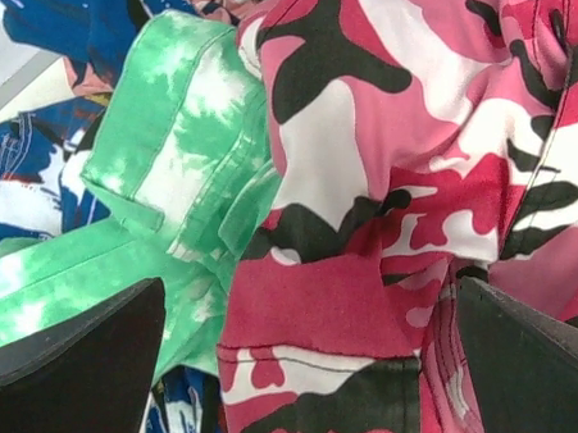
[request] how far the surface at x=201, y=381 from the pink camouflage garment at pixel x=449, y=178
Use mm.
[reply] About 233 mm.
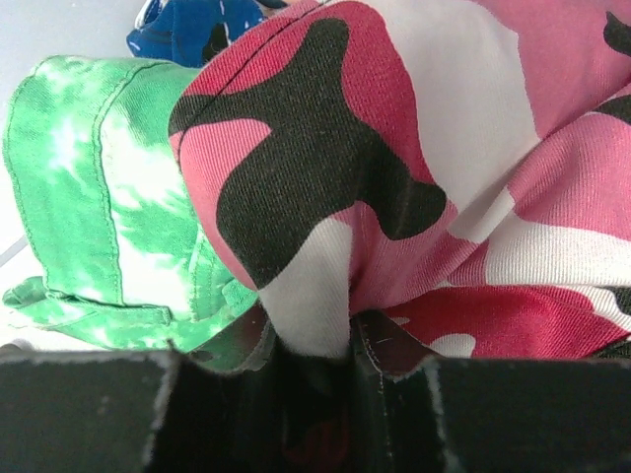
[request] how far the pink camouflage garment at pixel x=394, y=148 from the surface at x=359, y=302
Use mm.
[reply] About 42 mm.
